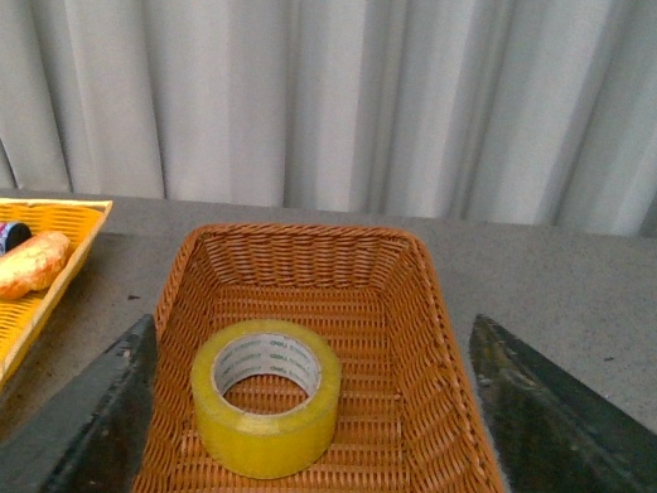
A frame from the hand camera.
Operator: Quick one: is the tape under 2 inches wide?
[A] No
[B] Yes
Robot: [A]
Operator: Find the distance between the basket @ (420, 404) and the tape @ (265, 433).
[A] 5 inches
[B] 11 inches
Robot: [A]
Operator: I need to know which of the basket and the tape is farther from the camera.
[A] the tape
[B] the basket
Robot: [B]
